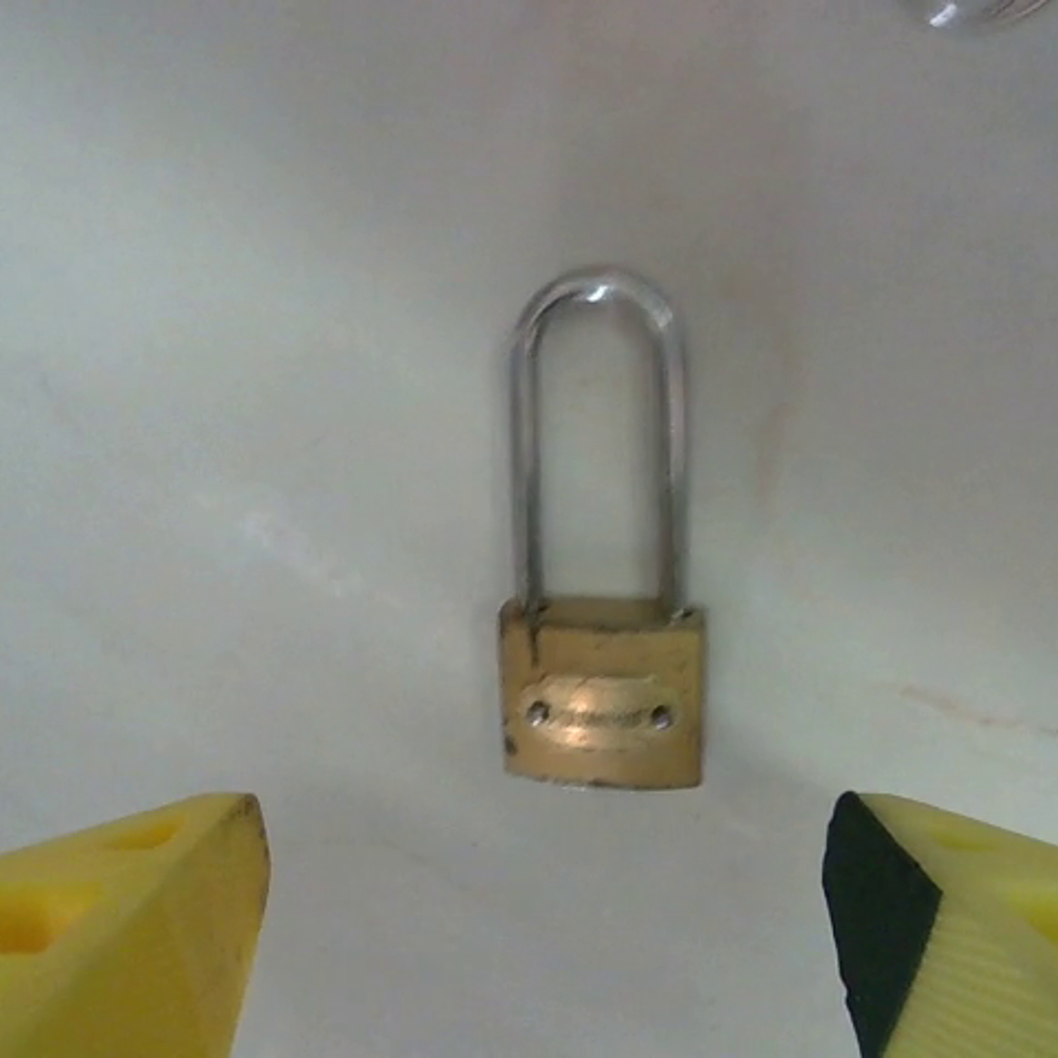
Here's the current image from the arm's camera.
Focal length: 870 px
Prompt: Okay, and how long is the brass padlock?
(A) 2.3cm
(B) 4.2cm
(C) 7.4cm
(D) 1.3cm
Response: (C)

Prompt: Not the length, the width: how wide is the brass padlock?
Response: 2.5cm.

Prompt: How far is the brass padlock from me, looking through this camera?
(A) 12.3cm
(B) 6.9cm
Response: (A)

